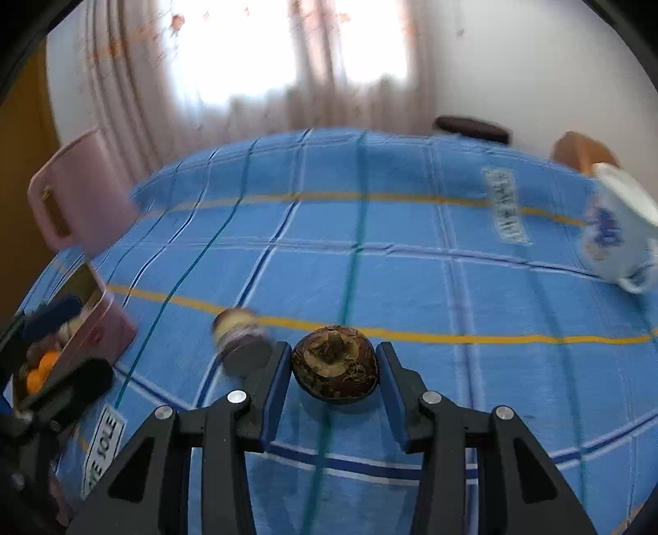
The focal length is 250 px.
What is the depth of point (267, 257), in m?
0.213
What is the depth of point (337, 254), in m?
0.204
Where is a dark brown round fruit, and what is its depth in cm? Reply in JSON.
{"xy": [336, 369], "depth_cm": 10.4}
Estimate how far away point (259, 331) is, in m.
0.134
